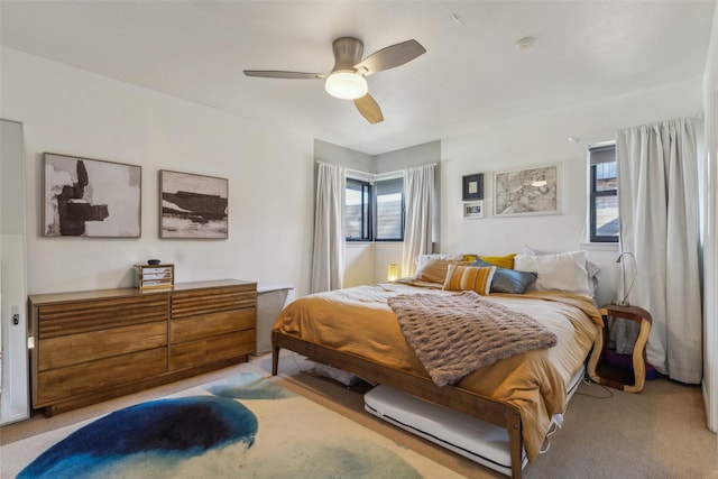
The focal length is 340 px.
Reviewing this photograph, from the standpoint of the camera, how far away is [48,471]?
1.70 meters

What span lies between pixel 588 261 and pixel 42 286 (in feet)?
15.3

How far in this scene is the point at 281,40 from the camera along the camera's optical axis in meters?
2.30

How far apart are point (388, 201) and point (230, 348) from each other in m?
3.18

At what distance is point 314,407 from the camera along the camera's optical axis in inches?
92.8

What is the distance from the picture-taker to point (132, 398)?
8.18ft

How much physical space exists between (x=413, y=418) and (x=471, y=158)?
3.27 meters

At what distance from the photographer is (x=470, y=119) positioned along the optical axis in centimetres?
380

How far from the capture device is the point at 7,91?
241 cm

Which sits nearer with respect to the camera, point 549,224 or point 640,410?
point 640,410

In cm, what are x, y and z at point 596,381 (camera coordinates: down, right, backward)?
(116, 193, -274)

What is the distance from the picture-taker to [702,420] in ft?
7.12

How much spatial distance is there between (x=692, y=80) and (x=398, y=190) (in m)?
3.28

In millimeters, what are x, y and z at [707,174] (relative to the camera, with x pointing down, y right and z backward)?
(-433, 2321, -2242)

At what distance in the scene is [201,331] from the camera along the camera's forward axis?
9.64 ft

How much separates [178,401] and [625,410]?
3.14 meters

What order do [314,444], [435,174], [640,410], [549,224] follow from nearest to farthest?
[314,444] → [640,410] → [549,224] → [435,174]

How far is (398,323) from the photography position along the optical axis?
7.04 feet

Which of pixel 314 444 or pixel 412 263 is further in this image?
pixel 412 263

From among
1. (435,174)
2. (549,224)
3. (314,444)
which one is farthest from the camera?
(435,174)

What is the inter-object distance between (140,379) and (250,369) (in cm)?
85

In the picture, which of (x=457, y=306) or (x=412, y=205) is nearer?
(x=457, y=306)

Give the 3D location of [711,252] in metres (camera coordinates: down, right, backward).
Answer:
(0.08, 2.17, -2.07)
